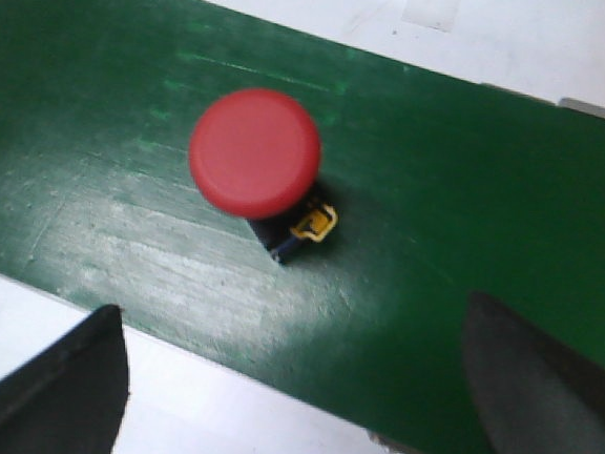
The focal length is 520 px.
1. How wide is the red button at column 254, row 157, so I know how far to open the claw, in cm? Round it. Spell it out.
Four centimetres.
